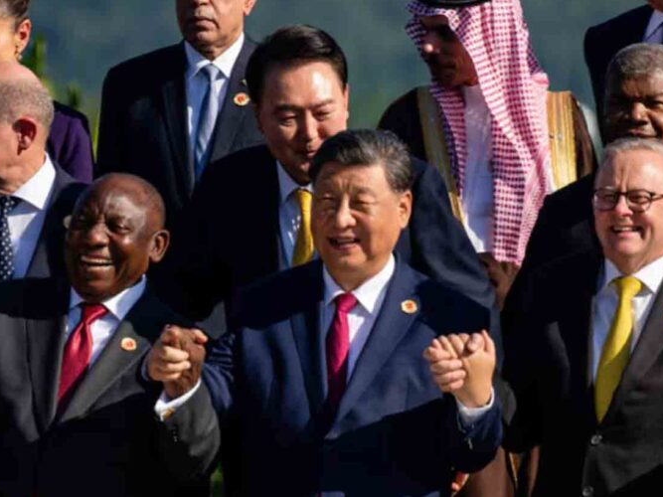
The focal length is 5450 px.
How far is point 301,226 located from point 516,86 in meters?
1.50

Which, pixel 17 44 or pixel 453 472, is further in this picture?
pixel 17 44

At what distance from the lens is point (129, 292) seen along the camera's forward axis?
1660 cm

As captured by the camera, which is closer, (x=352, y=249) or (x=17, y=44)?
(x=352, y=249)

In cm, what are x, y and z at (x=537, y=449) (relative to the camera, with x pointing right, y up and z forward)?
(64, -63, 1701)

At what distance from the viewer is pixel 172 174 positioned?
18.3 metres

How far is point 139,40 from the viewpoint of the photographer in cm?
3238

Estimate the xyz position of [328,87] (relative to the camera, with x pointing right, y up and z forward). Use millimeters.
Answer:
(-9, 511, 17344)

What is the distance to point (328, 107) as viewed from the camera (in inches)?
682

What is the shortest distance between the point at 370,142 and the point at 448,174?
91.1 inches

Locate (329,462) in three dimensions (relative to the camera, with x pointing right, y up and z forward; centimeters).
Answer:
(-1, -62, 1570)

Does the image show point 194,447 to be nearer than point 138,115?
Yes

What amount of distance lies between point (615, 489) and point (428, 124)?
2993 mm

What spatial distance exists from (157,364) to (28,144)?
240 centimetres

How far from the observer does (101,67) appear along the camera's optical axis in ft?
105

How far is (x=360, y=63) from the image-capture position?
96.1ft

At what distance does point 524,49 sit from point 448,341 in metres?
3.71

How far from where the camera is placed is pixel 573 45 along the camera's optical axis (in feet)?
89.7

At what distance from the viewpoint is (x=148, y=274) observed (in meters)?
17.8

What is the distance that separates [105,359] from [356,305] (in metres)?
0.79

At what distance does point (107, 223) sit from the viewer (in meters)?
16.6
